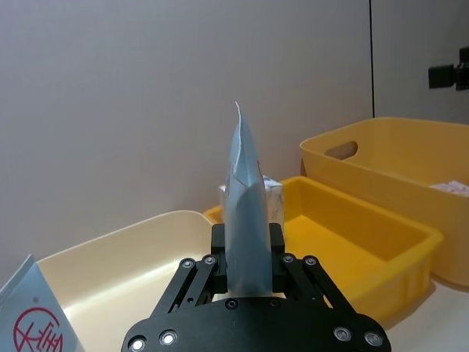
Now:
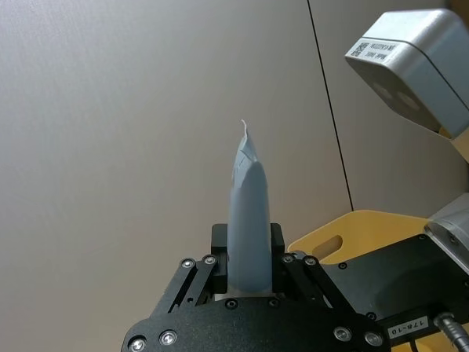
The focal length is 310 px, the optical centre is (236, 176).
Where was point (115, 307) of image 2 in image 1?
[116, 173]
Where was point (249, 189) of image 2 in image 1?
moved
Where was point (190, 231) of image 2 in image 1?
[199, 106]
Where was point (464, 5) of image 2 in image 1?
out of view
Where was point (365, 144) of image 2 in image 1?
[401, 45]
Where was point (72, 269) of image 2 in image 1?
[72, 124]
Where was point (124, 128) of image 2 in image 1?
out of view
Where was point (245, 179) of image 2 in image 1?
moved
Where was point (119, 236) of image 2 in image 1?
[123, 97]
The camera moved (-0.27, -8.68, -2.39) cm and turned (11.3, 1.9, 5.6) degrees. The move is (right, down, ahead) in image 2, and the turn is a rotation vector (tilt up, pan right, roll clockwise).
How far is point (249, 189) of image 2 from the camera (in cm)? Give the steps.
In image 1: it moved, so can't triangulate
Depth by eye ≈ 13.5 cm
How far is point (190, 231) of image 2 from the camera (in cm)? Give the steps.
In image 1: (199, 106)
Lens distortion: small
With the camera's turn undone = (199, 106) rotated by (-11.3, -1.9, -5.6) degrees = (186, 172)
Disparity in y = 172 − 231 = -59 px
Pixels from centre = 172 − 176 = -4 px
Depth = (focal length × move down − pixels from centre × move ahead) ÷ disparity = (310 × (-8.68) − (-4) × (-2.39)) ÷ (-59) = (-2690.8 − 9.56) ÷ (-59) = -2700.36 ÷ (-59) = 45.8 cm
